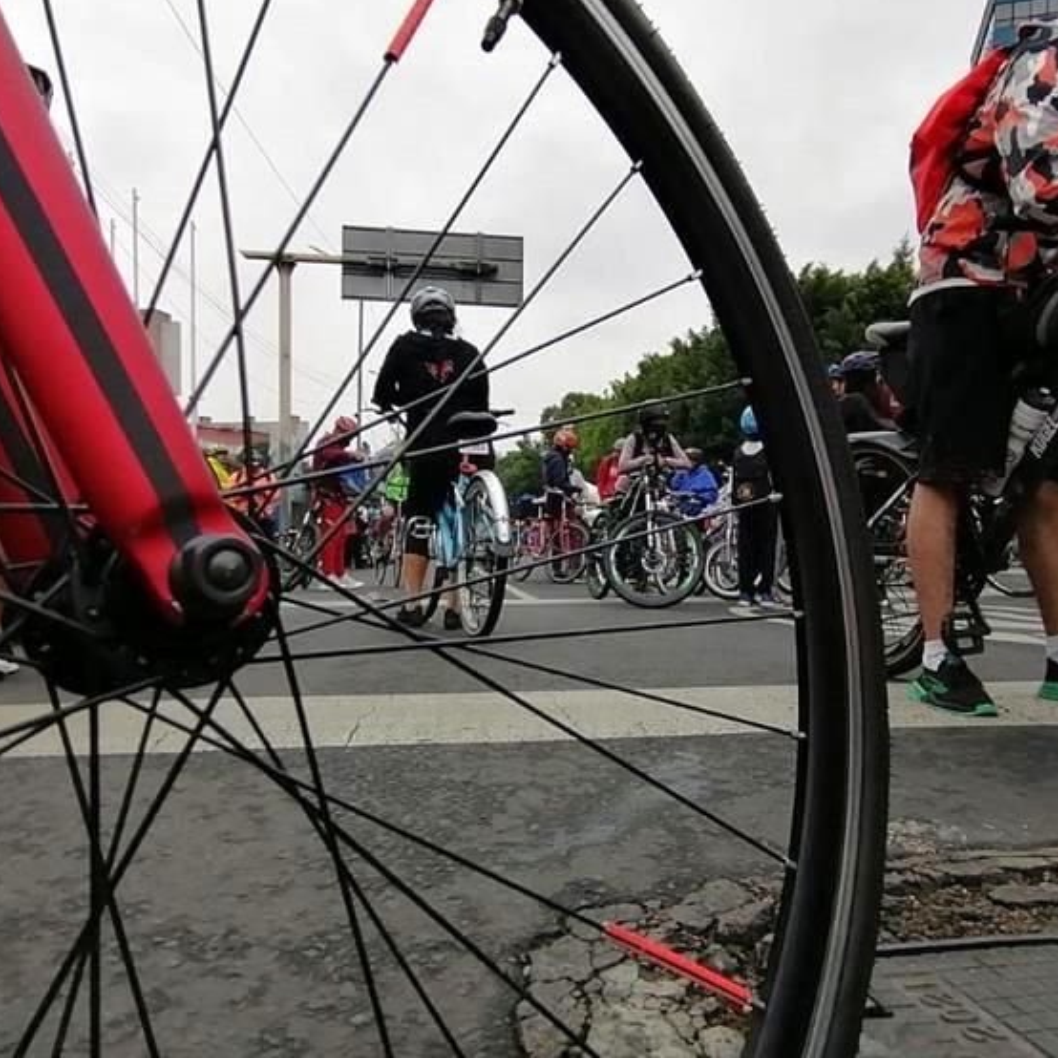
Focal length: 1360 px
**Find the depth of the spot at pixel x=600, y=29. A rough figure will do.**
~1183 mm

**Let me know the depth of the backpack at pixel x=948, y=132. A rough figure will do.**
~2523 mm

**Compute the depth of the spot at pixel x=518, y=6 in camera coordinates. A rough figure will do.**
~1177 mm

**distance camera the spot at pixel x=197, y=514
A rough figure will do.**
~1094 mm

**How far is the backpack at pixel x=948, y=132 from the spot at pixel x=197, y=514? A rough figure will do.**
~1860 mm

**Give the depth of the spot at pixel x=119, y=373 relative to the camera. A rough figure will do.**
~1084 mm

